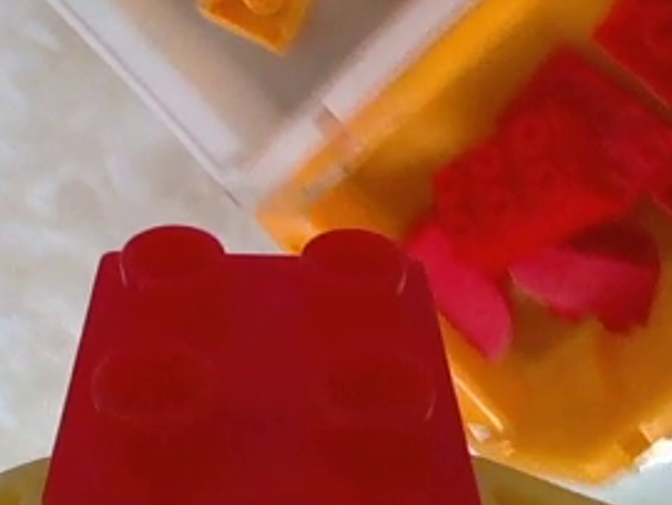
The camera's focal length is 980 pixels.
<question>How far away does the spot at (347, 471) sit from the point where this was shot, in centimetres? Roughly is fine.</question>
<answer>7</answer>
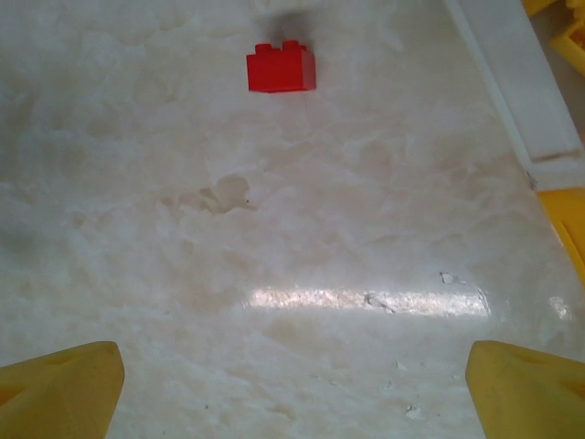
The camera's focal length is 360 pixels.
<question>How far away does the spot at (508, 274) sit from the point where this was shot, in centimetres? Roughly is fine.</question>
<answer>22</answer>
